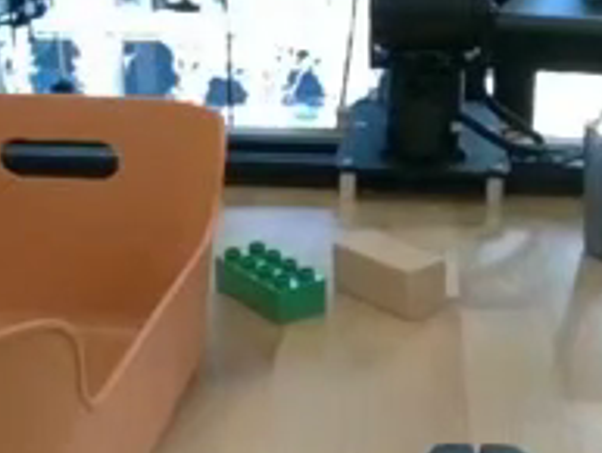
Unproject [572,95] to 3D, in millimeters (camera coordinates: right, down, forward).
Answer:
(314, -149, 1155)

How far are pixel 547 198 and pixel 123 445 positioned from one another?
489mm

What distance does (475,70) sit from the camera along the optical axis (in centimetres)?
76.7

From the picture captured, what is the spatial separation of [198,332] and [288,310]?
0.335 feet

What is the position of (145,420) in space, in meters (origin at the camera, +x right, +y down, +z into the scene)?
(-0.058, 0.073, 0.380)

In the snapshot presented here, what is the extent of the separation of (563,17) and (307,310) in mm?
679

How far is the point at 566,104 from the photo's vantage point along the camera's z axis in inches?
45.60

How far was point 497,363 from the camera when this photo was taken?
50.9cm

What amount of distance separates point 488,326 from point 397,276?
0.189ft

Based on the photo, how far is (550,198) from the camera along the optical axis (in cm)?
76.0

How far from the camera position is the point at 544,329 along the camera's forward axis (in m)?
0.55

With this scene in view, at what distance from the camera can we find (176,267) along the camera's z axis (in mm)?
478

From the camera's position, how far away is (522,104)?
114.6cm

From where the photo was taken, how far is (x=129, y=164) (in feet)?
1.54

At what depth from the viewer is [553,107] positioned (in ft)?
3.81

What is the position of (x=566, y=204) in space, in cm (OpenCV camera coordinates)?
(19.9, -1.6, 74.4)

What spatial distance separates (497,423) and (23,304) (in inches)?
9.20

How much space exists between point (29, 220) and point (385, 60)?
348 millimetres
